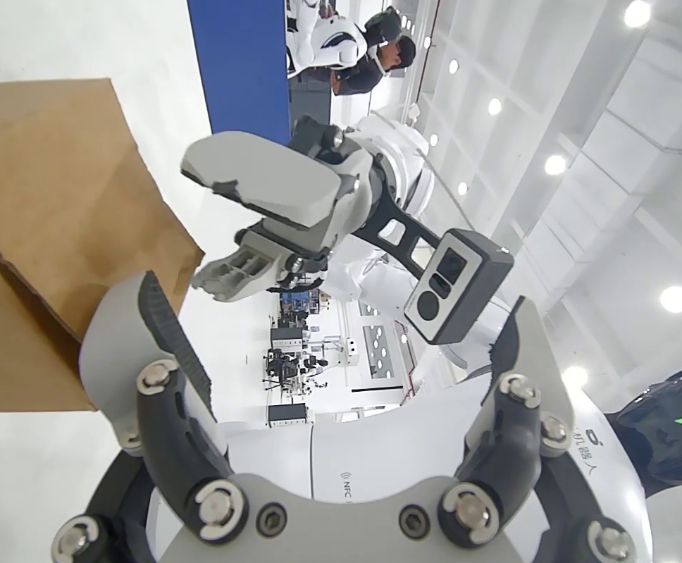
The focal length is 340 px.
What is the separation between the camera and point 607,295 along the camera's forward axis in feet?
15.10

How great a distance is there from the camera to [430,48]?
675.3 centimetres

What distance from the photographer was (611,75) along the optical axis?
4209mm

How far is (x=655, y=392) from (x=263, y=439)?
0.60 m

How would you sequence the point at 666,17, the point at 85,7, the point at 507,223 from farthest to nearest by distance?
the point at 507,223 > the point at 666,17 > the point at 85,7

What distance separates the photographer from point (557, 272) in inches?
197.86

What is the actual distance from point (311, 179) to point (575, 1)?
6172 millimetres

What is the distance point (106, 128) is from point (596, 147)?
576.4 centimetres

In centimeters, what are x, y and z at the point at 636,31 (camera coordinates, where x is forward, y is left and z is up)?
(385.3, -367.0, 311.5)

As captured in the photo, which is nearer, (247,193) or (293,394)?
(247,193)

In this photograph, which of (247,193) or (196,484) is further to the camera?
(247,193)

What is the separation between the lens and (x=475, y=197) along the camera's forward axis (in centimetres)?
629.8

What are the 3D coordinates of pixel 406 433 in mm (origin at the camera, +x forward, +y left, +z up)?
(446, -87, -204)

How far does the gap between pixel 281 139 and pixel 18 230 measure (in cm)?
114.2

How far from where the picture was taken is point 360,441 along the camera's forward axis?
0.45 metres

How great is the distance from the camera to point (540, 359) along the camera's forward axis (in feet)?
0.32

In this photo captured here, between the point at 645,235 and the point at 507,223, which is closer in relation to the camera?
the point at 645,235

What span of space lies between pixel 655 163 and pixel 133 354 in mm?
5361

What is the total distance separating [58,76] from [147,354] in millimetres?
222

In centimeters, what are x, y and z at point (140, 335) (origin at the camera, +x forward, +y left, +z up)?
(8.1, 4.9, -1.3)

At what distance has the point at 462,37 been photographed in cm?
612.4

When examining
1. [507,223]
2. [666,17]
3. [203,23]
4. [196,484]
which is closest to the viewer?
[196,484]

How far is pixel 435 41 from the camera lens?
6663 mm
